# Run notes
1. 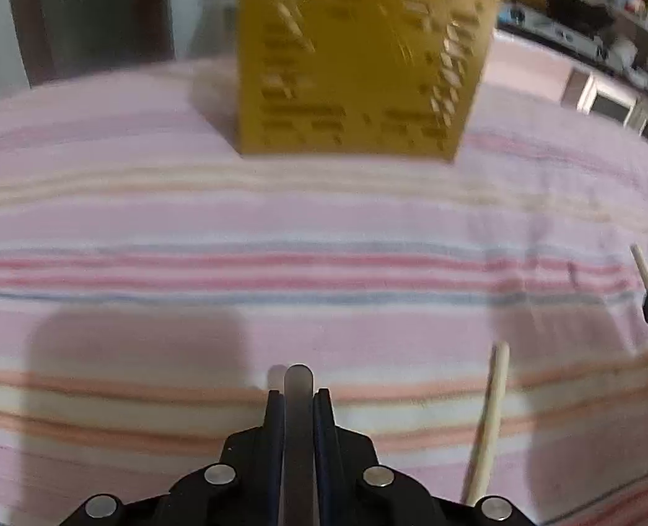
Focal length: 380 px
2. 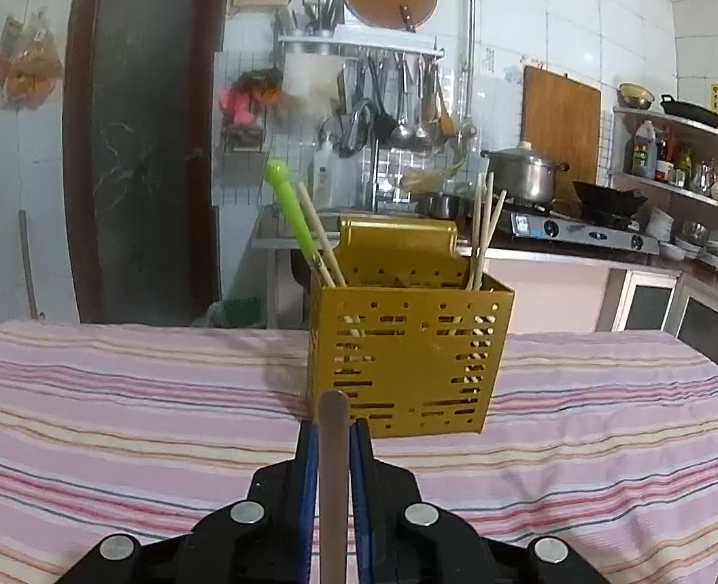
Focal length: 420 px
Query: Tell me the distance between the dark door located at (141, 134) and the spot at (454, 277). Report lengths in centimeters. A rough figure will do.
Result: The distance is about 147 cm.
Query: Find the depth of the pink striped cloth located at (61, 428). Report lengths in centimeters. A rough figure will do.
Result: Looks like 28 cm.
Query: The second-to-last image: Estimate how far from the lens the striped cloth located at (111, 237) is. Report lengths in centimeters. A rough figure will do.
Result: About 17 cm.
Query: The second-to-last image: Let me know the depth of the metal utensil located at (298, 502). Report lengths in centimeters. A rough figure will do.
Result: It's about 10 cm away.
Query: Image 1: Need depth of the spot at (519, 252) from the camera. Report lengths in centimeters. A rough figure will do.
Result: Looks like 20 cm.
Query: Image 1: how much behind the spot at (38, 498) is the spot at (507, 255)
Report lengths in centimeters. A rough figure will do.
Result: Just about 11 cm.
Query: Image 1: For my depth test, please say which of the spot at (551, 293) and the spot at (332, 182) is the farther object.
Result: The spot at (332, 182), by depth.
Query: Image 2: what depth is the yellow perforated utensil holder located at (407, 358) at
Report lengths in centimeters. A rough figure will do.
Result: About 31 cm from the camera.
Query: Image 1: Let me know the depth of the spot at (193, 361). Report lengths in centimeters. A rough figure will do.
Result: Estimated at 14 cm.
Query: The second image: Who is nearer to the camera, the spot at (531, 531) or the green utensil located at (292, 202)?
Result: The spot at (531, 531), by the look of it.
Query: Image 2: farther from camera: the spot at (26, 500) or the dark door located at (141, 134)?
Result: The dark door located at (141, 134) is more distant.
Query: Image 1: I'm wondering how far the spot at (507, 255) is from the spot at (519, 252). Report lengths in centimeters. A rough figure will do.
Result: ~1 cm
